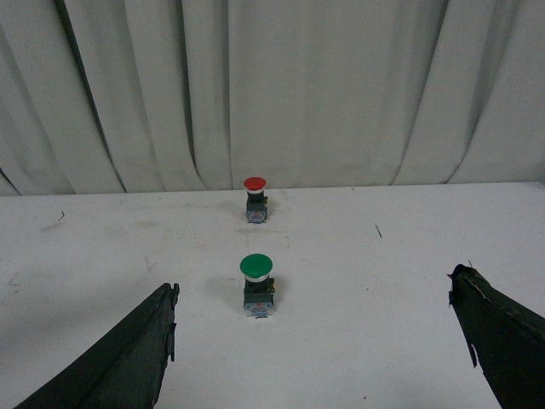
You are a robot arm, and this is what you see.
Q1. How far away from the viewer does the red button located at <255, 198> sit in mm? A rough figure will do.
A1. 584 mm

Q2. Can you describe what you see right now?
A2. I see a white, slightly marked tabletop with a red push button and a green push button standing on it, a pale curtain behind, and my two dark gripper fingers at the lower left and right edges.

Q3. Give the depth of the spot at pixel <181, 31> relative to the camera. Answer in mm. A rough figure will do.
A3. 535 mm

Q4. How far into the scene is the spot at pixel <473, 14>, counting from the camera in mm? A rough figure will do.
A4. 509 mm

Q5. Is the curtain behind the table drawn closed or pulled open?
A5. The curtain is drawn closed behind the table.

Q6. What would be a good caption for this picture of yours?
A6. Two push buttons, one red and one green, stand on a white table between a robot's gripper fingers.

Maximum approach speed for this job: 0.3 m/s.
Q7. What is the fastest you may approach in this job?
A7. The maximum approach speed is 0.3 m/s.

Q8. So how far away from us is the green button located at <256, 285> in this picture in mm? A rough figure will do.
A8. 392 mm

